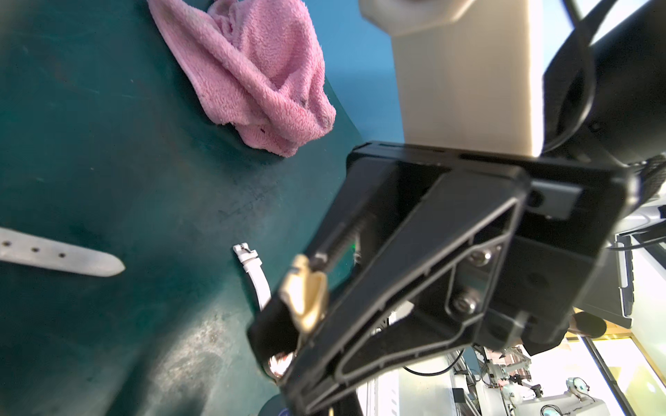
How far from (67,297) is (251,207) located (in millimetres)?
109

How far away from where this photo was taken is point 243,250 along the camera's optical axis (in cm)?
16.4

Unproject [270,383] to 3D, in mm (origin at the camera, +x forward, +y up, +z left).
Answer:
(153, -96, 39)

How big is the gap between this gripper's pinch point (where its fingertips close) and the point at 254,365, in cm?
7.7

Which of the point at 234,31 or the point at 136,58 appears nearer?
the point at 136,58

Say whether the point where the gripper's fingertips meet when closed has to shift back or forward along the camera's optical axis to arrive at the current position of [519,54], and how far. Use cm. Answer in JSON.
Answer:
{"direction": "back", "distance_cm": 3.6}

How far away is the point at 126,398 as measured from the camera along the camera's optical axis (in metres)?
0.095

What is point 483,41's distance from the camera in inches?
2.41

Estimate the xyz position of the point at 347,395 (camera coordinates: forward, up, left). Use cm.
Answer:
(7.3, -5.0, -0.6)

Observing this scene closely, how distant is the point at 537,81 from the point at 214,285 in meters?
0.163

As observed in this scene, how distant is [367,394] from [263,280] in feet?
0.572

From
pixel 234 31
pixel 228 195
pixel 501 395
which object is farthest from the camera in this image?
pixel 501 395

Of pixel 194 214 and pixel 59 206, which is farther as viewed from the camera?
pixel 194 214

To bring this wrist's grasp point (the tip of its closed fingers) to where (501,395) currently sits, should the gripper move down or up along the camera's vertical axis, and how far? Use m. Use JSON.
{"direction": "down", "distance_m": 0.464}

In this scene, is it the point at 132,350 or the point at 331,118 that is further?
the point at 331,118

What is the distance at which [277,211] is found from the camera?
8.23 inches

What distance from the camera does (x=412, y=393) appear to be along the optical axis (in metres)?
0.350

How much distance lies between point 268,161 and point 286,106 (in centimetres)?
5.8

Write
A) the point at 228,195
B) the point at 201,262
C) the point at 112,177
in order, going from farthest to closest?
the point at 228,195
the point at 201,262
the point at 112,177

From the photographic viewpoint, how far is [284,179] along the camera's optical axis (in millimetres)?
232

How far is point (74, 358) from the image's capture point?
8.6 cm

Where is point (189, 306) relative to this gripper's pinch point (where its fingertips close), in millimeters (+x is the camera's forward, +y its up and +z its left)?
(30, 10, 75)

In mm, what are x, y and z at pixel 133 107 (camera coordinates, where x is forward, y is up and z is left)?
(130, 62, 109)

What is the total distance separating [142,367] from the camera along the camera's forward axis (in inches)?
4.01

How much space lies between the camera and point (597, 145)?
117 mm

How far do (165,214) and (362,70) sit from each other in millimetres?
472

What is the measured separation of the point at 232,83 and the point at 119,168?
0.310 feet
